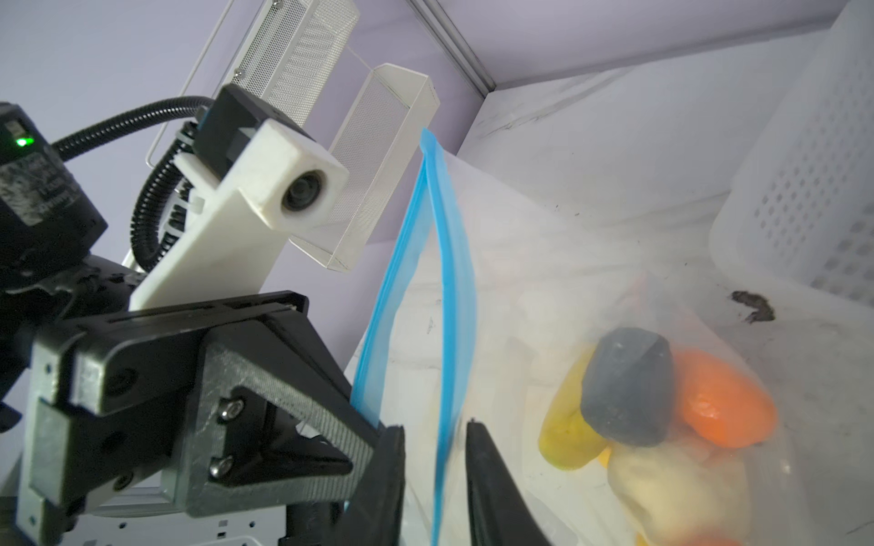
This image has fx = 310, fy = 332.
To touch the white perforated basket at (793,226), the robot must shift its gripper 28.1 cm to the right, 0.6 cm up and 15.7 cm forward.
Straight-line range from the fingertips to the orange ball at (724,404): 21.3 cm.
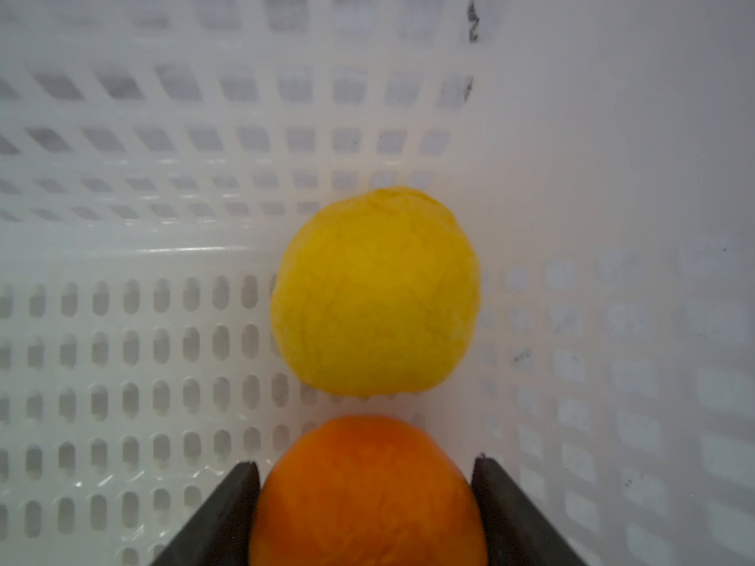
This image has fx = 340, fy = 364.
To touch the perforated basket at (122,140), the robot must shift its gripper 5.3 cm to the left, 8.0 cm up and 2.1 cm forward.
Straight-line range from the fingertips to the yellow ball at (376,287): 5.4 cm.
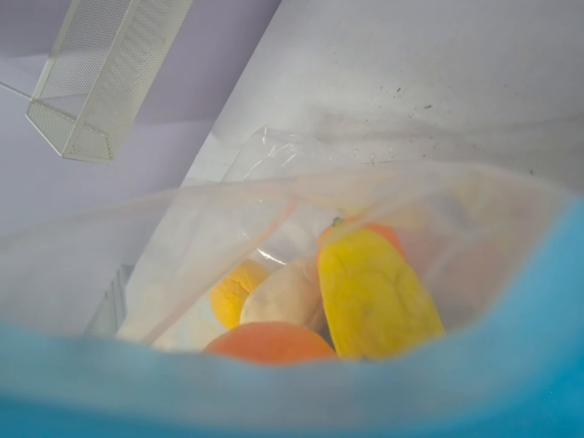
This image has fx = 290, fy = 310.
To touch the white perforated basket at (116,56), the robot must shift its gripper 15.3 cm to the left, 8.4 cm up and 28.2 cm forward.
